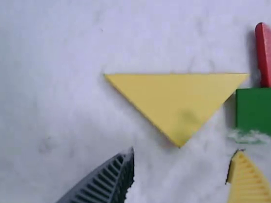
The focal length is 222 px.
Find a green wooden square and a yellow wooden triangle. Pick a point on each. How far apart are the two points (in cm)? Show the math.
Green wooden square: at (267, 116), depth ≈ 12.6 cm
Yellow wooden triangle: at (178, 103), depth ≈ 12.8 cm
Offset in the image plane ≈ 5.0 cm
Depth offset = 12.8 - 12.6 = 0.2 cm
Distance = √(offset in the image plane² + depth offset²) = √(5.0² + 0.2²) = 5.0 cm
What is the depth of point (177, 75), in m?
0.13
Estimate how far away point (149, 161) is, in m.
0.14
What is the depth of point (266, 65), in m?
0.13
